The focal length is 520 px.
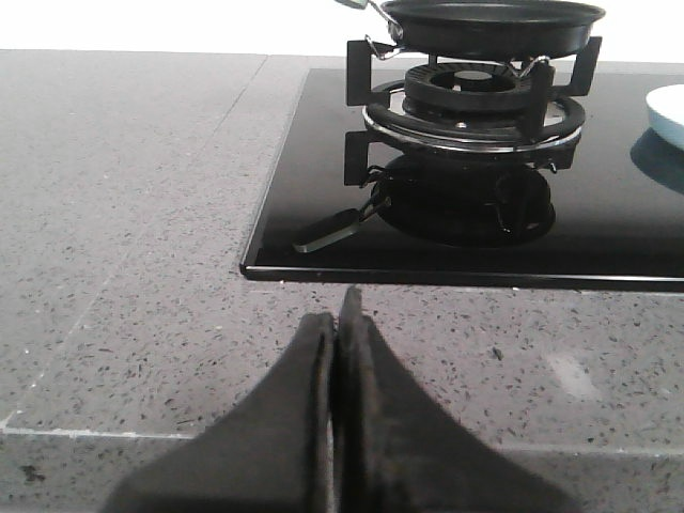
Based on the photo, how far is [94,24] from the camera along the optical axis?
0.67 meters

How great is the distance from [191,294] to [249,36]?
1.738 feet

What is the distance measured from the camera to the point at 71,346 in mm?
203

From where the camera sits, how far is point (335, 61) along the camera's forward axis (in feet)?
2.15

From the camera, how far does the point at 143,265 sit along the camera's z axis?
0.828 ft

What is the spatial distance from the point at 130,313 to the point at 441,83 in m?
0.30

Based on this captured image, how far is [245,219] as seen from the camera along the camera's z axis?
293 mm

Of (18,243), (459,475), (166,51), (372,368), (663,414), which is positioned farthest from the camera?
(166,51)

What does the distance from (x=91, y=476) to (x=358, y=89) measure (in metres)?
0.33

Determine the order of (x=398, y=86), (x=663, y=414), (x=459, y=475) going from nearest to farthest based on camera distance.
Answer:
(x=459, y=475) → (x=663, y=414) → (x=398, y=86)

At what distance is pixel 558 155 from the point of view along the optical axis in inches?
14.69

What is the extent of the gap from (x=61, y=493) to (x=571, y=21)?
0.36 meters

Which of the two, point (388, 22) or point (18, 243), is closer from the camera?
point (18, 243)

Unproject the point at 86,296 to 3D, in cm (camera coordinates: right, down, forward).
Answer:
(-11.2, 2.8, 23.0)

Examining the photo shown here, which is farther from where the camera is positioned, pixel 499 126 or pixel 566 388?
pixel 499 126

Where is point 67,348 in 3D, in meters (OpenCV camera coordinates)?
(-0.105, 0.044, 0.202)

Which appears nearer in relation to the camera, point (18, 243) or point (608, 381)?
point (608, 381)

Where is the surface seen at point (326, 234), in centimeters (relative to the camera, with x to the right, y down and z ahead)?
(-0.9, 0.1, 27.3)

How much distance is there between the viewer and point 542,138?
0.37 meters

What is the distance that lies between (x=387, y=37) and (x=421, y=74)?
39mm

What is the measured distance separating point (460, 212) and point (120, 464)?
0.678 feet

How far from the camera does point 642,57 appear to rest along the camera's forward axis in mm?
683

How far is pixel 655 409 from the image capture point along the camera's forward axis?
179 millimetres
